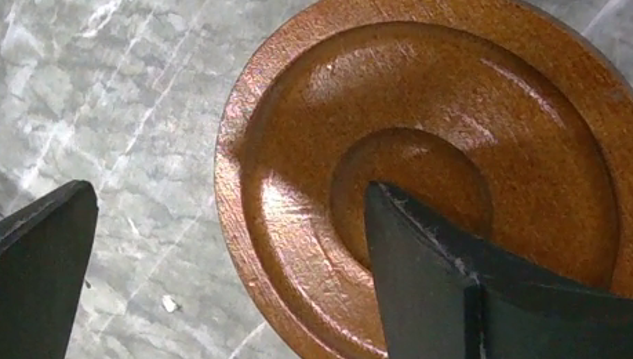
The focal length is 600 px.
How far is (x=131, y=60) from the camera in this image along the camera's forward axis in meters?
0.188

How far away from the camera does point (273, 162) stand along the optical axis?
0.163 metres

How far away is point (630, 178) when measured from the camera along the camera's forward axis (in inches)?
4.88

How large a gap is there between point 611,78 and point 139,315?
171 millimetres

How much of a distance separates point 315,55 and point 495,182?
2.02 inches

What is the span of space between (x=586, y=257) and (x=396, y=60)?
58 mm

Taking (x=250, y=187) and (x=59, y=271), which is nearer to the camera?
(x=59, y=271)

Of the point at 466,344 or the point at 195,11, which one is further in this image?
the point at 195,11

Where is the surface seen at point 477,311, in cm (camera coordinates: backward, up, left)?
(-8.1, -1.7, -2.0)

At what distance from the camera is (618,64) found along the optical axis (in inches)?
5.04

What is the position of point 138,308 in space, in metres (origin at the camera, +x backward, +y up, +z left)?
(-0.218, -0.047, 0.065)

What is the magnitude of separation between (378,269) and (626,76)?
66mm

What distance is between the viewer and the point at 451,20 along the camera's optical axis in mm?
129

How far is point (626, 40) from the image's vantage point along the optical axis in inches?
4.97

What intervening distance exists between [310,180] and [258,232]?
24mm

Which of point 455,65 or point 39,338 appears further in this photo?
point 455,65

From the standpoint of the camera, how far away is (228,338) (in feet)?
0.658

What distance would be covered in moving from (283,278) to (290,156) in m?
0.035

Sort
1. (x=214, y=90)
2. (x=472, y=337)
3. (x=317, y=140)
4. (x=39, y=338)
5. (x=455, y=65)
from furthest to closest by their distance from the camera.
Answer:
(x=214, y=90) > (x=317, y=140) > (x=455, y=65) > (x=39, y=338) > (x=472, y=337)

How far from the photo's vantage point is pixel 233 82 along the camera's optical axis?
172mm

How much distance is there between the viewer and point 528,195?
13.5 cm

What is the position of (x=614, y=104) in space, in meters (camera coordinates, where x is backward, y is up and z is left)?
(-0.121, 0.015, -0.057)

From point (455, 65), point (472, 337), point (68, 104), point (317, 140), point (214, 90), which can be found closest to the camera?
point (472, 337)
